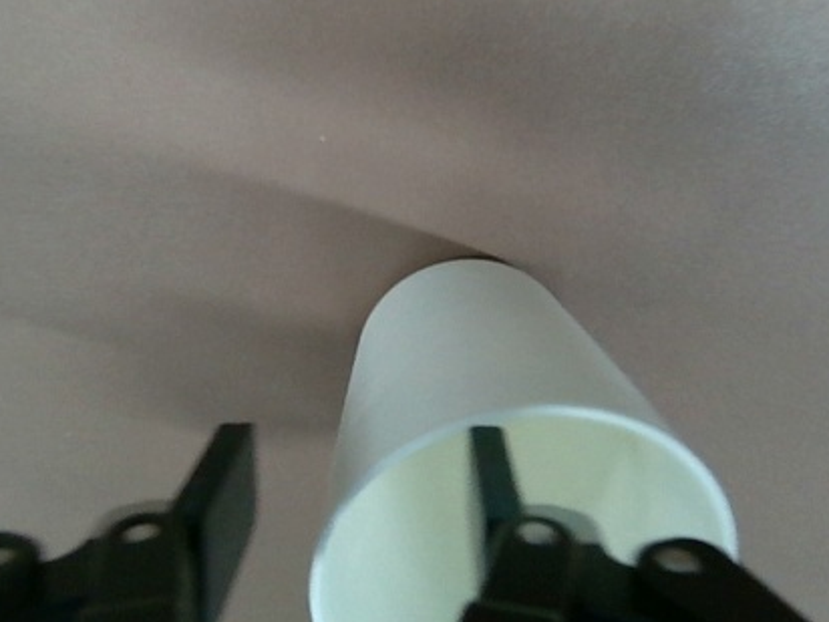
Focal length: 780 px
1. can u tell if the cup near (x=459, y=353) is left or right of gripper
Right.
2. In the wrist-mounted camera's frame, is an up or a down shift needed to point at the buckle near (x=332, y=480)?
Can't see any buckle.
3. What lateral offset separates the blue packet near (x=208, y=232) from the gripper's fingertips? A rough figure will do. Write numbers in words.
No blue packet in view.
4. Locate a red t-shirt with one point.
No red t-shirt in this image.
